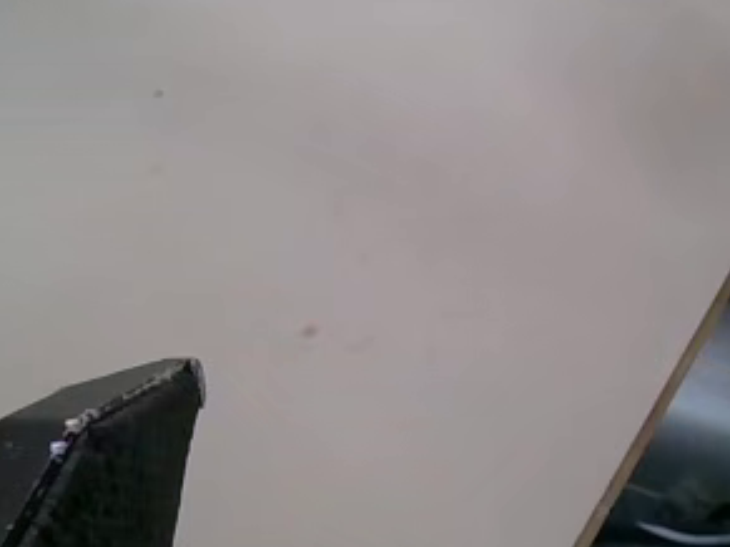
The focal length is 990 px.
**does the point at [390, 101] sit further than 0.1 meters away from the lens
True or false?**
true

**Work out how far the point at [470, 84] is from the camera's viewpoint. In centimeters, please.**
It's 20 centimeters away.

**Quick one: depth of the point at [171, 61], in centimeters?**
18 centimeters, roughly.

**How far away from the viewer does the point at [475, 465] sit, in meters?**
The point at [475, 465] sits about 0.16 meters away.

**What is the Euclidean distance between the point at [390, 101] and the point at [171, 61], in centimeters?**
roughly 4 centimeters

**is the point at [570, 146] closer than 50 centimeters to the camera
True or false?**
true

